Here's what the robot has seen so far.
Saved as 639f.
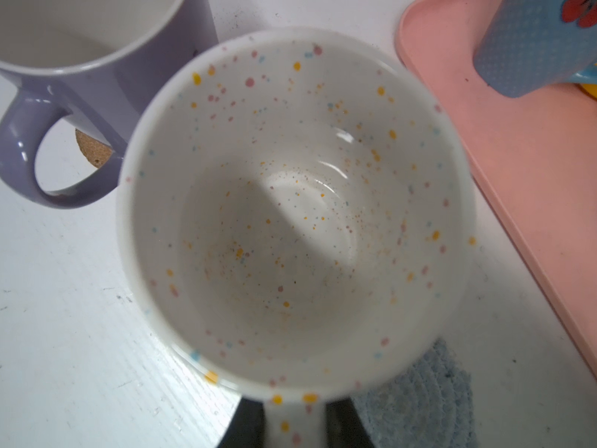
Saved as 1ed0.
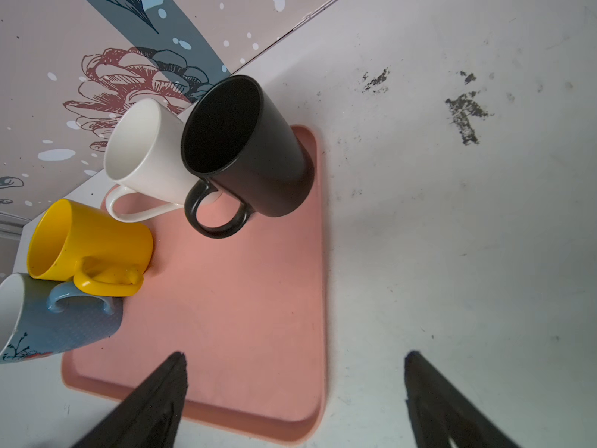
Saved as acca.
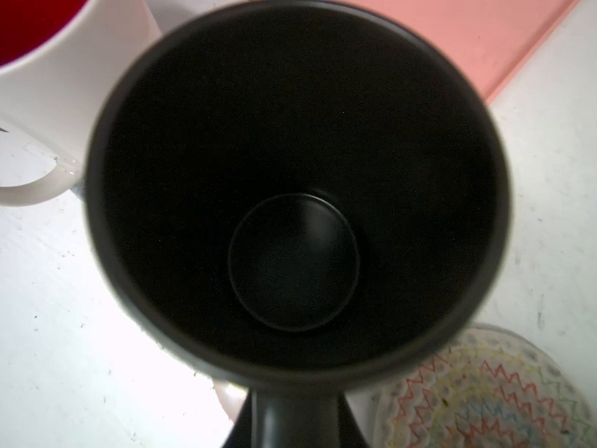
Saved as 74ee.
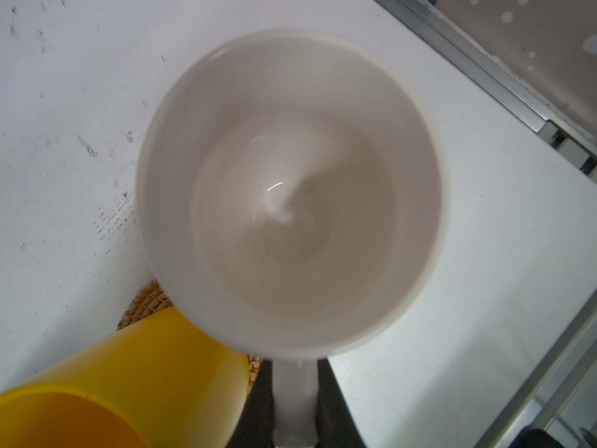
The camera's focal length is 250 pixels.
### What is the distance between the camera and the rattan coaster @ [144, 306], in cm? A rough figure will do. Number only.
17

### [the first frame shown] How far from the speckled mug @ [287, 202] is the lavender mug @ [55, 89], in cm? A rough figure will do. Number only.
10

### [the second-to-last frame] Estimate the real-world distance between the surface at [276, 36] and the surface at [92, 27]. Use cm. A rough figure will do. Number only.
7

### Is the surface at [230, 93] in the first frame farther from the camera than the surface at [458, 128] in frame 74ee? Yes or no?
no

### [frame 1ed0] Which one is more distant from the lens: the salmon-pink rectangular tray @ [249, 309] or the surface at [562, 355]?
salmon-pink rectangular tray @ [249, 309]

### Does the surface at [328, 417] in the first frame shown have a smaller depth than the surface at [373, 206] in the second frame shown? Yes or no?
yes

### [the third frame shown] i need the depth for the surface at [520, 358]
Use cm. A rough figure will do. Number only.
13

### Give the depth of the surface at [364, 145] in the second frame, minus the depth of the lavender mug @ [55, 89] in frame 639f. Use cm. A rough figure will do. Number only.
16

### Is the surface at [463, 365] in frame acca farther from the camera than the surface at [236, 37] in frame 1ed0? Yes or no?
no

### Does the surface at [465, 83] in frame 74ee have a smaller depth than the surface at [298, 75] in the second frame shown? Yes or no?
yes

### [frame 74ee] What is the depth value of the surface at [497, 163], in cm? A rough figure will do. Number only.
18

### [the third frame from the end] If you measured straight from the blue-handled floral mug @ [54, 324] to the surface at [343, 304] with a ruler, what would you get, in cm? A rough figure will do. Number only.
29

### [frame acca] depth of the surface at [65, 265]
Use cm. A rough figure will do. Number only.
15

